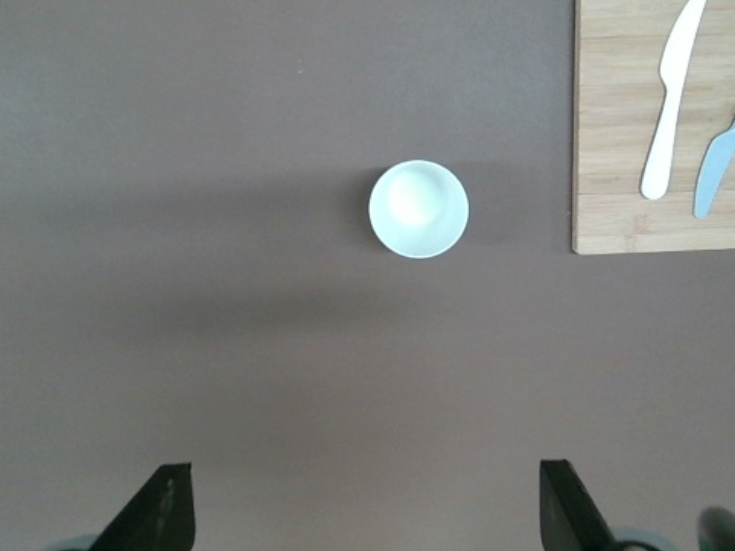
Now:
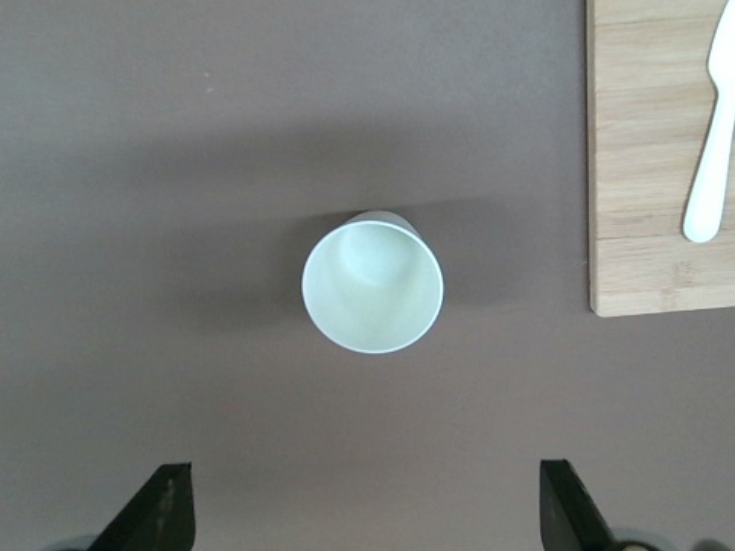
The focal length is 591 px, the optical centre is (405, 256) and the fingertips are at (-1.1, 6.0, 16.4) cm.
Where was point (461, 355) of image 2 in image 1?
[473, 282]
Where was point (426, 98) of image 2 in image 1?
[458, 85]
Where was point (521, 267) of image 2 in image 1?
[521, 215]
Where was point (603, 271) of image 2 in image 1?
[582, 219]
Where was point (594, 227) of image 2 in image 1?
[576, 185]
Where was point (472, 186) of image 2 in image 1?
[488, 152]
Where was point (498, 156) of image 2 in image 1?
[508, 130]
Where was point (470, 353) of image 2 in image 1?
[480, 281]
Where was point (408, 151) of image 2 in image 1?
[443, 124]
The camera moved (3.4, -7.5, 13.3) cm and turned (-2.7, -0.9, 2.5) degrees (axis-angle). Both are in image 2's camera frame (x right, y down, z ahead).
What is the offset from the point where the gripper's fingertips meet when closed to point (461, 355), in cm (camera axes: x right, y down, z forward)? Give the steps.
In image 1: (473, 282)
Lens distortion: small
Without the rotation = (473, 282) rotated by (2.7, 0.9, -2.5) degrees = (483, 251)
Disparity in y = 251 - 355 = -104 px
Pixels from centre = 251 - 256 = -5 px
Depth = (focal length * move down - pixels from centre * move ahead) / disparity = (591 * (-7.5) - (-5) * 13.3) / (-104) = (-4432.5 - (-66.5)) / (-104) = -4366 / (-104) = 42.0 cm
Right of the camera = (x - centre x) * depth / focal length = (461 - 405) * 42.0 / 591 = 4.0 cm
Down from the camera = (y - centre y) * depth / focal length = (355 - 256) * 42.0 / 591 = 7.0 cm
From the fingertips = (right, down, depth) - fingertips = (4.0, 7.0, 42.0) - (-1.1, 6.0, 16.4) = (5.1, 1.0, 25.6) cm
Between the fingers? no
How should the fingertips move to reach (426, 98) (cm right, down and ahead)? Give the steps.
In image 1: (458, 85)
Lens distortion: small
Without the rotation = (458, 85) rotated by (2.7, 0.9, -2.5) degrees = (460, 52)
Disparity in y = 52 - 98 = -46 px
Pixels from centre = 52 - 256 = -204 px
Depth = (focal length * move down - pixels from centre * move ahead) / disparity = (591 * (-7.5) - (-204) * 13.3) / (-46) = (-4432.5 - (-2713.2)) / (-46) = -1719.3 / (-46) = 37.4 cm
Right of the camera = (x - centre x) * depth / focal length = (426 - 405) * 37.4 / 591 = 1.3 cm
Down from the camera = (y - centre y) * depth / focal length = (98 - 256) * 37.4 / 591 = -10.0 cm
From the fingertips = (right, down, depth) - fingertips = (1.3, -10.0, 37.4) - (-1.1, 6.0, 16.4) = (2.4, -16.0, 21.0) cm
Between the fingers? no
